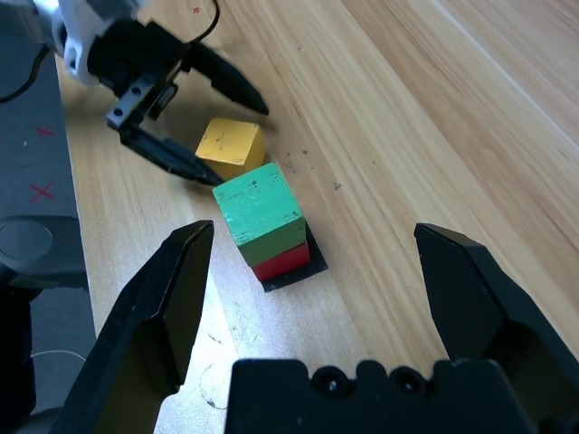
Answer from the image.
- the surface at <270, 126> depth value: 0.329 m
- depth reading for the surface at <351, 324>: 0.240 m
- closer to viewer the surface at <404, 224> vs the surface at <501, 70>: the surface at <404, 224>
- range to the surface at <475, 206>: 0.271 m
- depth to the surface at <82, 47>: 0.237 m
